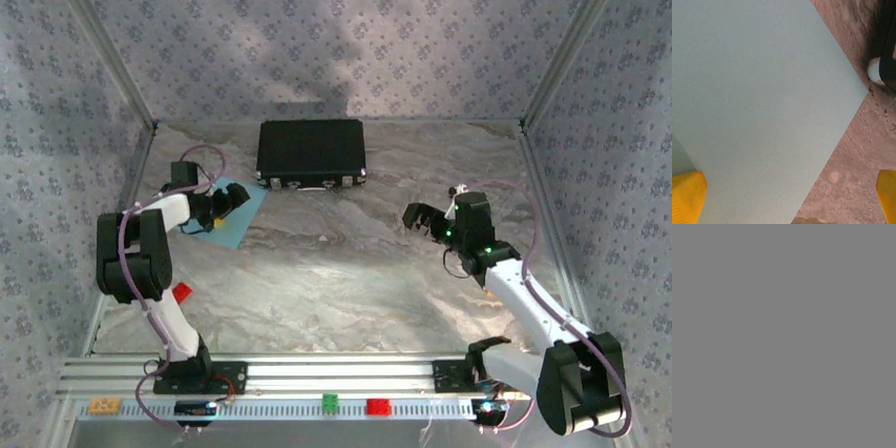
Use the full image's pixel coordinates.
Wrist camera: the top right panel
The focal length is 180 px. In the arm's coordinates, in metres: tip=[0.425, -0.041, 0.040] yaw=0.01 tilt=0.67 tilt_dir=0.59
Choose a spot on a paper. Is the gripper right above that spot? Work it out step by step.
Paper: at (752, 93)
Where the gripper would land: (766, 164)
Gap right in the picture ≈ -0.009 m
Gap up in the picture ≈ 0.044 m
Picture right, in the arm's axes = (cos(yaw), sin(yaw)) = (cos(0.01), sin(0.01)) = (1.000, 0.010)
Picture up, in the arm's axes = (-sin(yaw), cos(yaw)) = (-0.010, 1.000)
Move = gap right × picture right + gap up × picture up = -0.009 × (1.000, 0.010) + 0.044 × (-0.010, 1.000) = (-0.009, 0.044) m
New position = tip + move = (0.425, -0.041) + (-0.009, 0.044) = (0.416, 0.003) m
Distance to move = √((-0.009)² + 0.044²) = 0.045 m
Lined up (within 0.02 m)? 0.045 ≥ 0.02, so no
